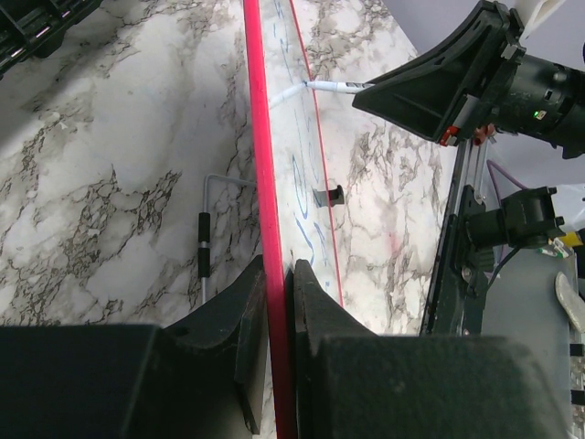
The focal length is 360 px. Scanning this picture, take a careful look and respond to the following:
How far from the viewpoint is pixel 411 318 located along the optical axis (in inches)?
19.38

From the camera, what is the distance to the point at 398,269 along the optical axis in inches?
19.58

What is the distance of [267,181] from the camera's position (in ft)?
0.418

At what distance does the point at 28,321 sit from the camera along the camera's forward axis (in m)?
0.234

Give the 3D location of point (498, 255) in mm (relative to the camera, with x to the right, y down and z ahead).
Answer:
(404, 63, 704)

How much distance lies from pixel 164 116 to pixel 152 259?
134 millimetres

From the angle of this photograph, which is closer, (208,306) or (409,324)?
(208,306)

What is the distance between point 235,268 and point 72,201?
0.476 ft

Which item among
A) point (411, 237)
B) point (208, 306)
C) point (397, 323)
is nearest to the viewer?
point (208, 306)

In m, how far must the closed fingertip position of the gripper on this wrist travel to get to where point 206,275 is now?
0.185

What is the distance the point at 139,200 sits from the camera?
29.8 centimetres

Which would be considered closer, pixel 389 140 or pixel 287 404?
pixel 287 404

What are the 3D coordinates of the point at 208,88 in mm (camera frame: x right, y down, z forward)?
(-89, -140, 368)

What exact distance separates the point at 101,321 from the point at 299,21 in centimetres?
44.4

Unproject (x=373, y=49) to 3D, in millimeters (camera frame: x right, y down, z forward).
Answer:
(132, -292, 598)

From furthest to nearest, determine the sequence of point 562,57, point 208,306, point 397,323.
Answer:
point 562,57
point 397,323
point 208,306

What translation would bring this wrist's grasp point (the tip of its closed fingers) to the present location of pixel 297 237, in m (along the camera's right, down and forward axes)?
(0.007, -0.013, 0.010)

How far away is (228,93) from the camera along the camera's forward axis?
38.2cm

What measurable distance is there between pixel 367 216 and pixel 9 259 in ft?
1.253

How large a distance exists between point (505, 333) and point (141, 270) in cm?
65.1

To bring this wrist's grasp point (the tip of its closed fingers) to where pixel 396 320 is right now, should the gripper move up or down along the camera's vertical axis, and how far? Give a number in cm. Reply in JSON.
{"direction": "down", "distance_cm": 10.8}

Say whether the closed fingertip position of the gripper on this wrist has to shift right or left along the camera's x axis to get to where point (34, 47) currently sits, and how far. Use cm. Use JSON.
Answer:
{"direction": "left", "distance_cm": 12.5}

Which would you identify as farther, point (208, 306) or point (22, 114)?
point (22, 114)

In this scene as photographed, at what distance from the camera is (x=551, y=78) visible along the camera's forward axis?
272 millimetres

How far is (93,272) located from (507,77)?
0.337 meters

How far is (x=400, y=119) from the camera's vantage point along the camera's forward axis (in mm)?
324

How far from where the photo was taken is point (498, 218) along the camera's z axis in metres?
0.584
